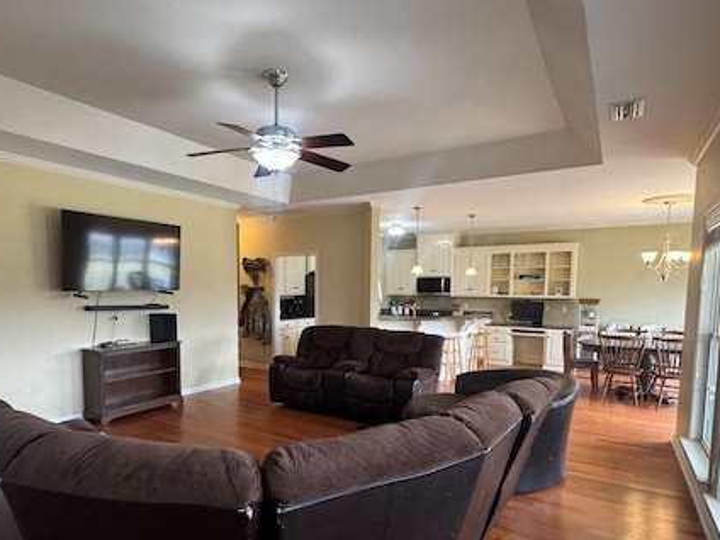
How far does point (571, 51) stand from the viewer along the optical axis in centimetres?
291

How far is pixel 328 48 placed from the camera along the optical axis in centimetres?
315

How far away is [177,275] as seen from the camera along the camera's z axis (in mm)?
5423

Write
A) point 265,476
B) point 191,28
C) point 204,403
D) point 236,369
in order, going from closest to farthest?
point 265,476 → point 191,28 → point 204,403 → point 236,369

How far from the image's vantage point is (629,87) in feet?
9.17

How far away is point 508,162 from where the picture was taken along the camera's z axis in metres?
4.96

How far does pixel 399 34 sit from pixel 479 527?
282cm

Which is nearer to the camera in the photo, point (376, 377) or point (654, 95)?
point (654, 95)

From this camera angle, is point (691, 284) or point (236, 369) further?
point (236, 369)

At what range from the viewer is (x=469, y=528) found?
190cm

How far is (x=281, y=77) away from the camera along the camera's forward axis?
3.41 m

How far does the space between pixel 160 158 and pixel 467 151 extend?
3.23 meters

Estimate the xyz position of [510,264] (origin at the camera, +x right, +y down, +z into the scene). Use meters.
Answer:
(2.86, -0.04, 9.15)

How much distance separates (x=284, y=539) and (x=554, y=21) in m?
2.80

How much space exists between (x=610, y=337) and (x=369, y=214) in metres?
3.51

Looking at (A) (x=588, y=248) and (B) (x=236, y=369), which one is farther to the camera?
(A) (x=588, y=248)

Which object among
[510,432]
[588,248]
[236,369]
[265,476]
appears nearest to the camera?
[265,476]

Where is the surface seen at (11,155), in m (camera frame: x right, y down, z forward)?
(-3.16, -1.01, 4.08)

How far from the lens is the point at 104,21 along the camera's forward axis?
275 cm

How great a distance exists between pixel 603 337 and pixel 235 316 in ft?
16.3

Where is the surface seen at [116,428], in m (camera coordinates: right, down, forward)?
(-2.49, 1.63, 4.35)

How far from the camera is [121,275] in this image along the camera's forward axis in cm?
477

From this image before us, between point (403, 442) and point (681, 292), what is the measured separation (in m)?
8.23
